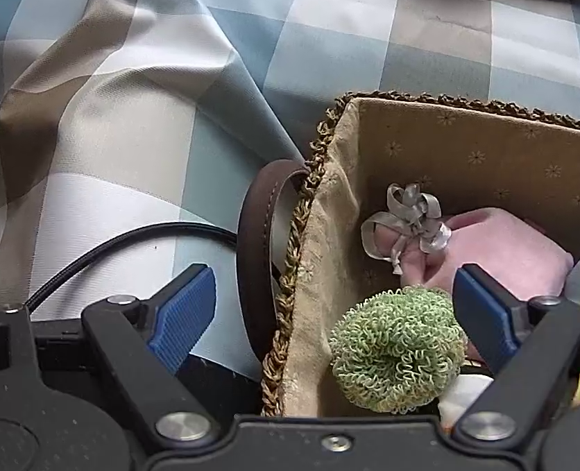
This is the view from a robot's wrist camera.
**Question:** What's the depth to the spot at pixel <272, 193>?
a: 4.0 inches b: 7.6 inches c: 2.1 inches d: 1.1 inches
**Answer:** b

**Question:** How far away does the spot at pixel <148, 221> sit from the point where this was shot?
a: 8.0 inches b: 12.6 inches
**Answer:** a

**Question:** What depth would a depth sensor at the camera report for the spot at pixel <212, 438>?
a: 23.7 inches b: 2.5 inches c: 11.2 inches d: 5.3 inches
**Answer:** b

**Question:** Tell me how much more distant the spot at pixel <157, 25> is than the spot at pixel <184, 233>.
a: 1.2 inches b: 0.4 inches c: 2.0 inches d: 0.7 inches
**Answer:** c

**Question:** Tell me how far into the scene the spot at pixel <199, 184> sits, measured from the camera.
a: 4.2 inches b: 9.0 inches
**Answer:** b

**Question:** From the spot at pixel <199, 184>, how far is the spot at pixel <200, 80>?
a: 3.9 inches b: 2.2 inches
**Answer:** b

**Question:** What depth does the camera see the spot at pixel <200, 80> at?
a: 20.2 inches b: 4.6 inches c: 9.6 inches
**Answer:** c

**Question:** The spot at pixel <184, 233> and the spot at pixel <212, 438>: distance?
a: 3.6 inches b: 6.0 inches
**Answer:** b

